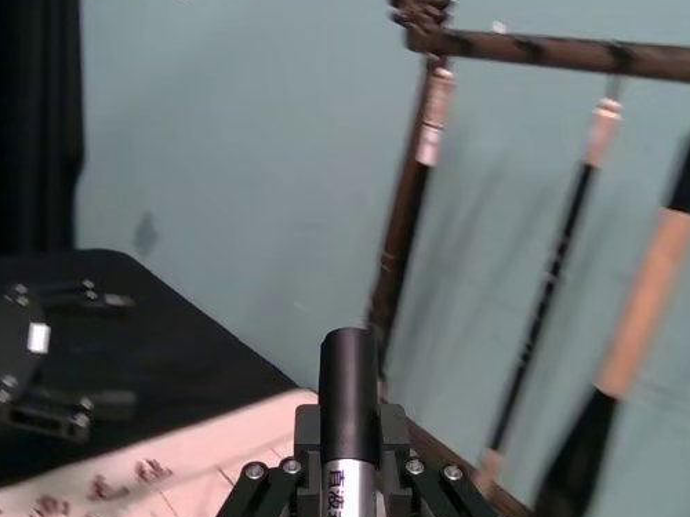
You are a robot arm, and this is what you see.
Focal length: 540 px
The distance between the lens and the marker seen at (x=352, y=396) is one hundred sixty millimetres.
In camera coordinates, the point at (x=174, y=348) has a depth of five hundred forty-two millimetres.
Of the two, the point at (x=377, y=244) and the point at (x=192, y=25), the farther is the point at (x=192, y=25).
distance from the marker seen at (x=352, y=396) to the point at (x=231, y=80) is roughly five hundred nine millimetres
